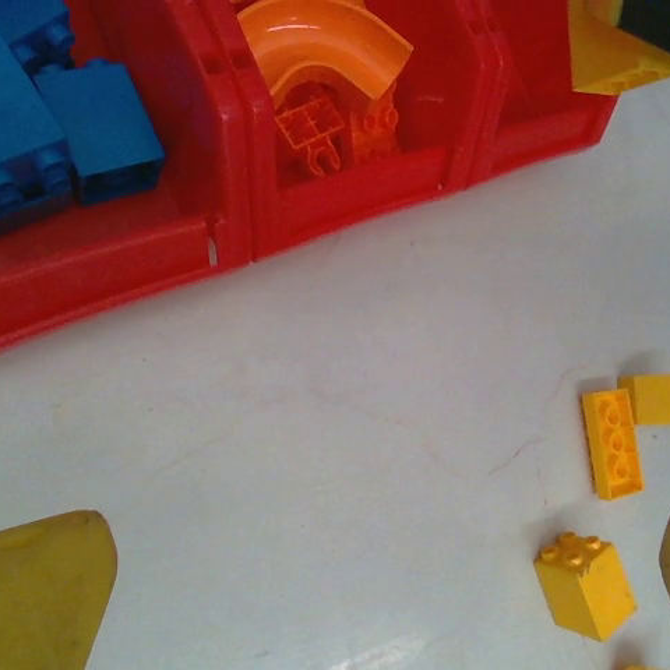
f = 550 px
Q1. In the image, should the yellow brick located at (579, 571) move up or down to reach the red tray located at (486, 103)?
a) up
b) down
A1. a

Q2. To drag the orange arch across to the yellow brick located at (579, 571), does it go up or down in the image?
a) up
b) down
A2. b

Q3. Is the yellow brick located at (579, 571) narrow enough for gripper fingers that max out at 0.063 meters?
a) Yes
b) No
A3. a

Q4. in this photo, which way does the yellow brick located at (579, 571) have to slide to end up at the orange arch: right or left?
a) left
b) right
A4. a

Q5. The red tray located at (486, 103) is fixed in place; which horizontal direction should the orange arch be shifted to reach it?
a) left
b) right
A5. b

